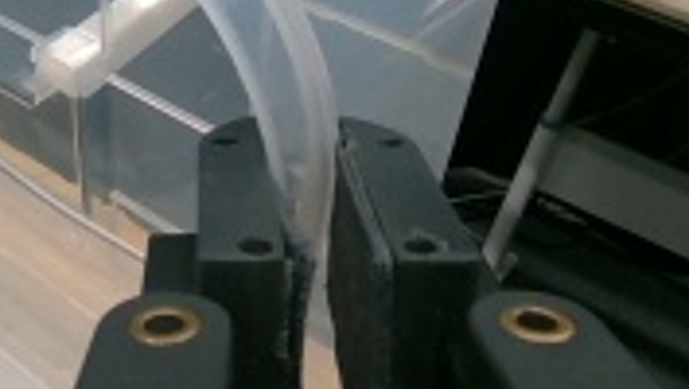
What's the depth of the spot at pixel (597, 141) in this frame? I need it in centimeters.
163.5 cm or so.
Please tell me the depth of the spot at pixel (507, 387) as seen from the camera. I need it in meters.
It's about 0.069 m away.
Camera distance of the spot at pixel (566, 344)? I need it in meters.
It's 0.073 m away.
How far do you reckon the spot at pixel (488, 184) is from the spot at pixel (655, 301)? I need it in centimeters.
It's about 43.8 cm.
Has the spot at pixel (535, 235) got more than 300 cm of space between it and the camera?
No.
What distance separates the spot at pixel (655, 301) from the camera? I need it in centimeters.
194.8 cm.
